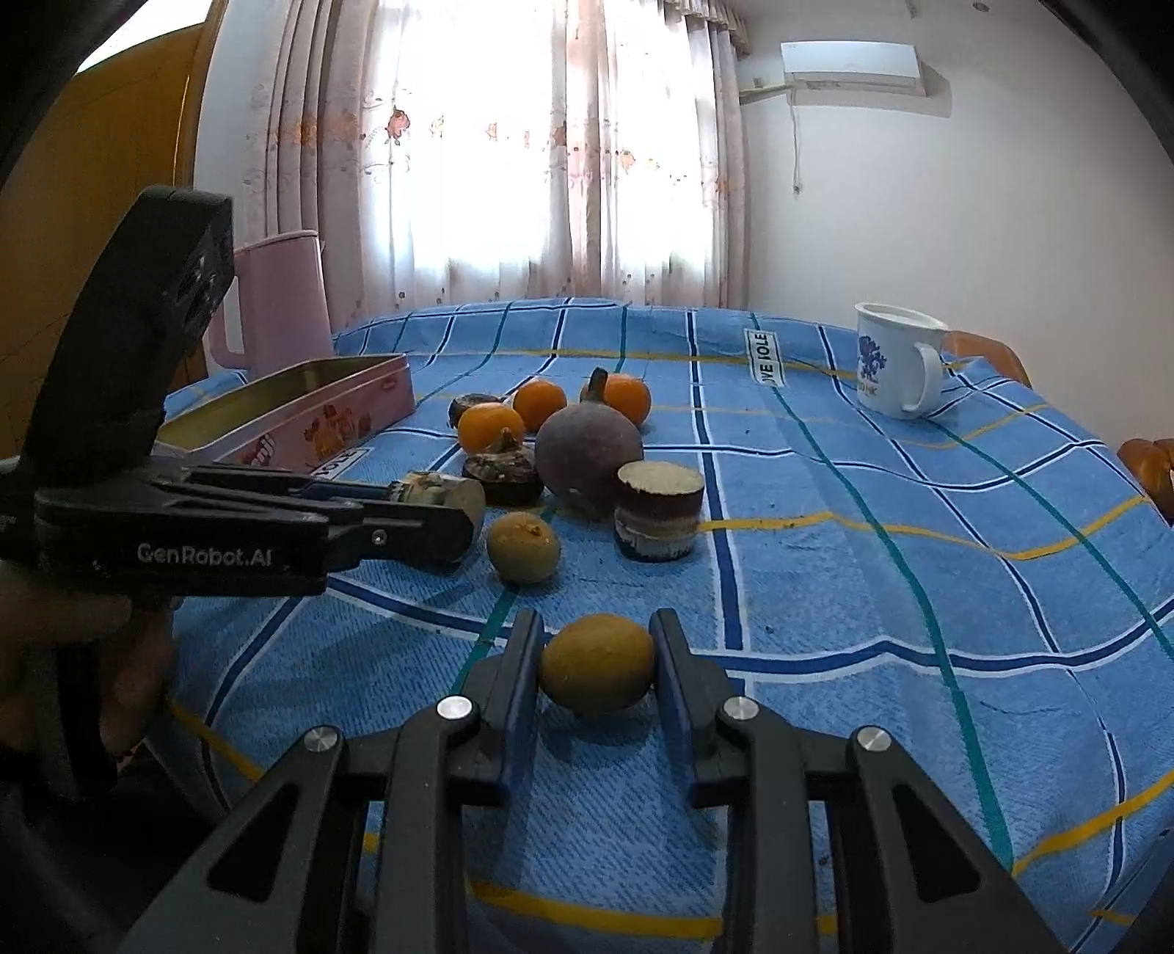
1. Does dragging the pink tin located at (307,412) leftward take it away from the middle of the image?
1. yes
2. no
1
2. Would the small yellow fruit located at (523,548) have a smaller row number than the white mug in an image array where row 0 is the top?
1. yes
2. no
2
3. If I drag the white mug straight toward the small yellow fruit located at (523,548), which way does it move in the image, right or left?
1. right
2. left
2
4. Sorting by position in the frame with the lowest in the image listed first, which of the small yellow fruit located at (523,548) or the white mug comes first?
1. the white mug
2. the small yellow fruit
2
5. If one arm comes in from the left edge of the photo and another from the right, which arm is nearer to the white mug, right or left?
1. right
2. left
1
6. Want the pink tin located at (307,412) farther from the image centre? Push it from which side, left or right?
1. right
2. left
1
